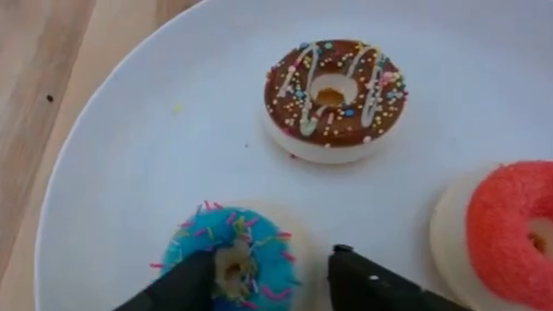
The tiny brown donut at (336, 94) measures 4.0 cm across.
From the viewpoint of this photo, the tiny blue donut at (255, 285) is 9.3 cm away.
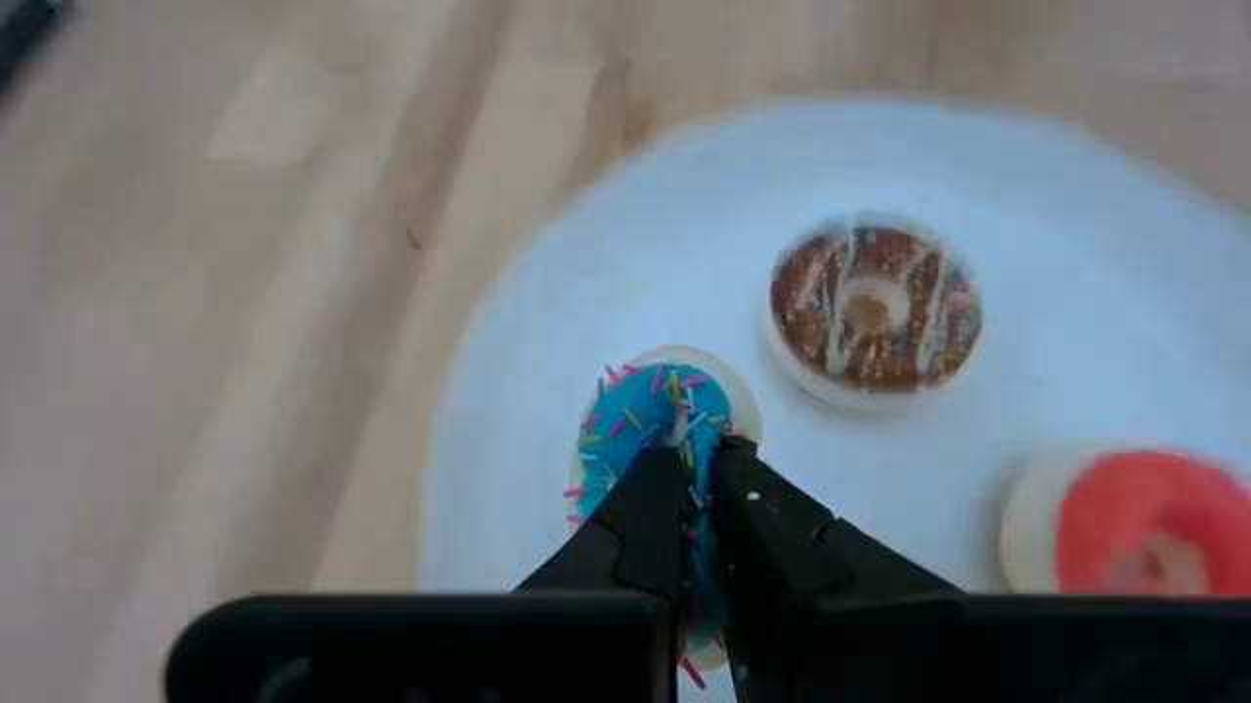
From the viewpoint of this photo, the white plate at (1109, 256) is 13.0 cm away.
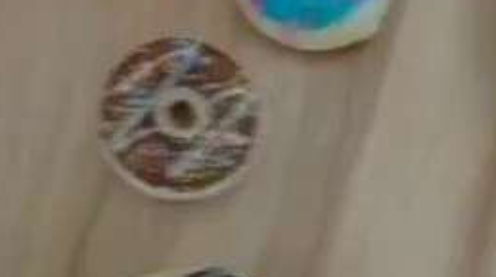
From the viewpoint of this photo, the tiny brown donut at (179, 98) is 17.3 cm away.
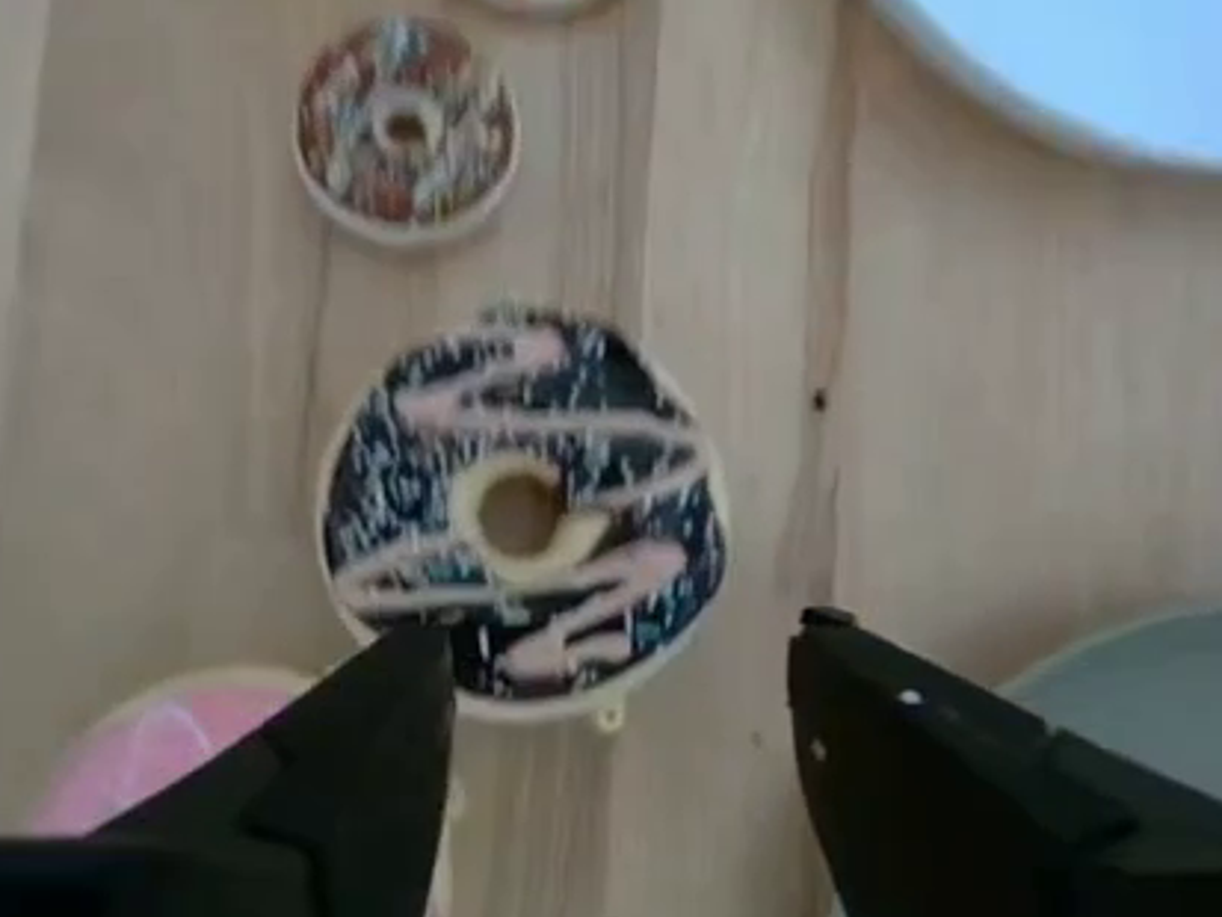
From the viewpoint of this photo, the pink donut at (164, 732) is 17.3 cm away.
